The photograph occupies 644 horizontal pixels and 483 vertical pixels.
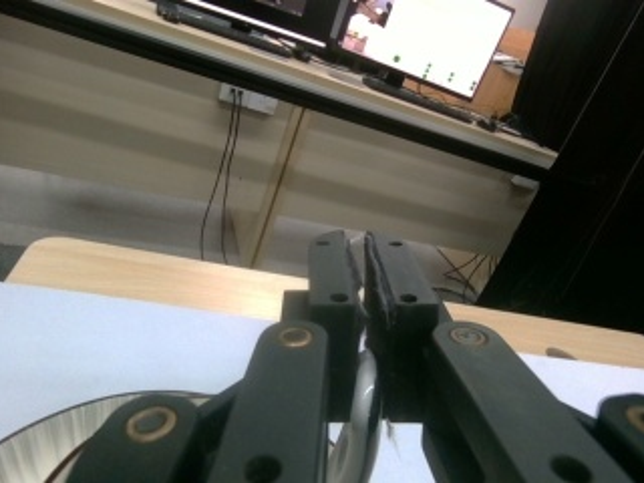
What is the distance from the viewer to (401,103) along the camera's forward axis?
145.9 centimetres

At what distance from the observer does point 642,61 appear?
3.708ft

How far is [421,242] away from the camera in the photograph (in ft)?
5.698

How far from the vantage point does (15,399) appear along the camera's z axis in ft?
0.710

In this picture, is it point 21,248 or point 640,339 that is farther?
point 21,248

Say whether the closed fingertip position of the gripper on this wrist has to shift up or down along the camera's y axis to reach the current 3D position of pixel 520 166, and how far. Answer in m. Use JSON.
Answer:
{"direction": "up", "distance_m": 0.214}

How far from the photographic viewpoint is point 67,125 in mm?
1162

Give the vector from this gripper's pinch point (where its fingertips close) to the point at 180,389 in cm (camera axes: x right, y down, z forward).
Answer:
(-9.1, 8.0, 14.2)

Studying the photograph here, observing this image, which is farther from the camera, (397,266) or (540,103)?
(540,103)

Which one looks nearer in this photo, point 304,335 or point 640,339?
point 304,335

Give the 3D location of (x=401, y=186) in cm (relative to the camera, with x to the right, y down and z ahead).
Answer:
(28.5, -19.9, 157.4)

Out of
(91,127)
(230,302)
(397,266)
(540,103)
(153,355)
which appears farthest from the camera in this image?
(540,103)

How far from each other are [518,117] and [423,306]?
2110 millimetres

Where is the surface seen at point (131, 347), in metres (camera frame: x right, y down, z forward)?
(-0.119, 0.066, 0.271)

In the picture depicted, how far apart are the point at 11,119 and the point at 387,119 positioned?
3.189ft

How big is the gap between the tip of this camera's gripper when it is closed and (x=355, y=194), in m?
1.444

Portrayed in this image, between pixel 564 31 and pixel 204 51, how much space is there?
1.520m

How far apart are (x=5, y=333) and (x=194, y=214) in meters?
1.500

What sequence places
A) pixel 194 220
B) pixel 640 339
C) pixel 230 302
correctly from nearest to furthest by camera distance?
pixel 230 302 < pixel 640 339 < pixel 194 220

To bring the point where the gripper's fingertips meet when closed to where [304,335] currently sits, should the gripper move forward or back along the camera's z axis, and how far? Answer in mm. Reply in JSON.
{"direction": "back", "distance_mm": 39}

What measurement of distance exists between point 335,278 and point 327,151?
137.7 cm

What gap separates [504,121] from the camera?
1.911m

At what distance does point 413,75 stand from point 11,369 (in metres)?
1.663

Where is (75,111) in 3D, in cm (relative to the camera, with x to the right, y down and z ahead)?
(-65.9, -34.7, 115.0)

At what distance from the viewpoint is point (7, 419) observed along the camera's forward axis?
0.206m

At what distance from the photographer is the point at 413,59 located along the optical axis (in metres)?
1.621

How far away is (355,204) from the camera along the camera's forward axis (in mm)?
1566
